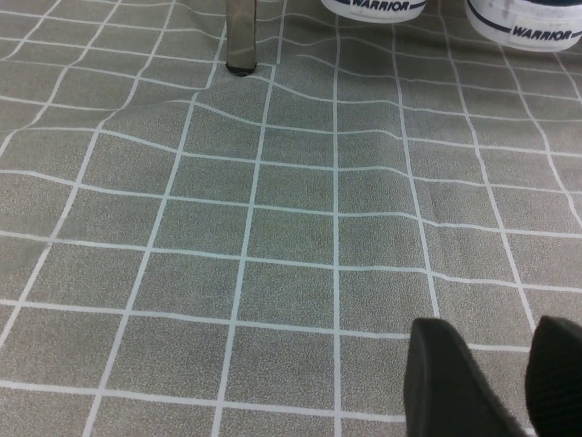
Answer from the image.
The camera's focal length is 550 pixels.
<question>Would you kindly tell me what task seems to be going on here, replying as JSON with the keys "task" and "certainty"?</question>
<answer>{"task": "unclear; the gripper is over an empty stretch of the surface and is not visibly holding anything", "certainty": "low"}</answer>
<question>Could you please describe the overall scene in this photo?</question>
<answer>A grey cloth with a grid of pale lines covers most of the view, with some wrinkles towards the back. Two white containers with dark lettering are partly visible at the top right, and a narrow upright object stands at the top left of centre. Dark gripper fingers reach in from the bottom right corner.</answer>
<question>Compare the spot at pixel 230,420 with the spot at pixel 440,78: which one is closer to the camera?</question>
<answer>the spot at pixel 230,420</answer>
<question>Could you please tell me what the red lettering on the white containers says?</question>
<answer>It says "WARRIOR", but the lettering is dark, not red.</answer>
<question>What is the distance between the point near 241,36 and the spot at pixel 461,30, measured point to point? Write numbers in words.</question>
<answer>twenty-two centimetres</answer>
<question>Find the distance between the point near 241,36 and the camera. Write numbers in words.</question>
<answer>thirty-eight centimetres</answer>
